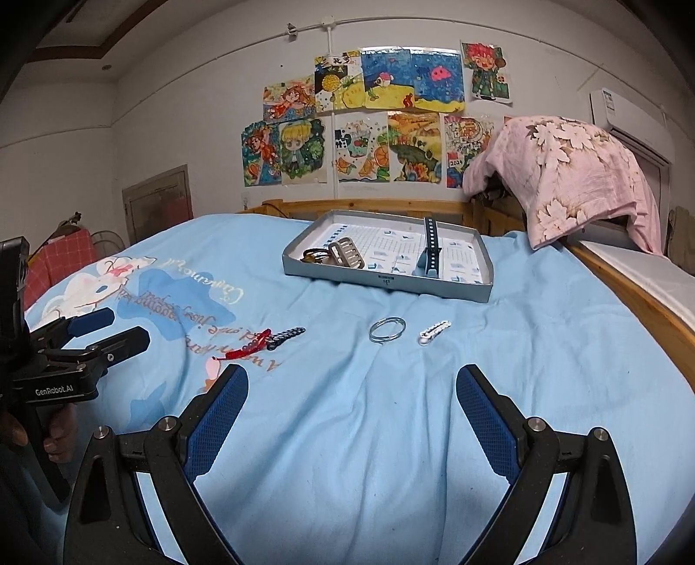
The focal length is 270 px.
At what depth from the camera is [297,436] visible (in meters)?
0.184

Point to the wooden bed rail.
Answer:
(630,287)

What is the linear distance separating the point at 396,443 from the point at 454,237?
50.2cm

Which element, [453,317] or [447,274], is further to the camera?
[447,274]

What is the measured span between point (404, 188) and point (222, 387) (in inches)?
51.48

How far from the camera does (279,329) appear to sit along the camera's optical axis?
33.0cm

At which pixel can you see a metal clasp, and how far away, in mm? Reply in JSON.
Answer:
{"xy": [346, 254], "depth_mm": 413}

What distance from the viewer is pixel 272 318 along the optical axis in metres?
0.352

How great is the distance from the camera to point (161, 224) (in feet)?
5.325

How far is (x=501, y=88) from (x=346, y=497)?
157.1 cm

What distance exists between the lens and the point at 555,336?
8.69 inches

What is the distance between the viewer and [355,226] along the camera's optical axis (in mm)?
618

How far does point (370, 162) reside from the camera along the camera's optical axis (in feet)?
3.963

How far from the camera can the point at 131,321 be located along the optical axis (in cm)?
28.2

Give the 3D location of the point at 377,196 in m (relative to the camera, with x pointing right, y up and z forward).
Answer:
(0.142, 0.482, 1.275)

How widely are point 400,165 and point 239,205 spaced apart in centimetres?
94.0

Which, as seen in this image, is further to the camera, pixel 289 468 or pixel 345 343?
pixel 345 343

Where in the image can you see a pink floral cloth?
(565, 174)

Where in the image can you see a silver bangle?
[388,329]

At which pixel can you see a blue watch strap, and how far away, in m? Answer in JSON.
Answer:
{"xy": [430, 247], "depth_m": 0.372}

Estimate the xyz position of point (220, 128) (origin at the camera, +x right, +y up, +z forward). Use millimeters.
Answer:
(-779, 989, 1250)

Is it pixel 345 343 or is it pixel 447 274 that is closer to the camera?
pixel 345 343

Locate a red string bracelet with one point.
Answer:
[248, 348]
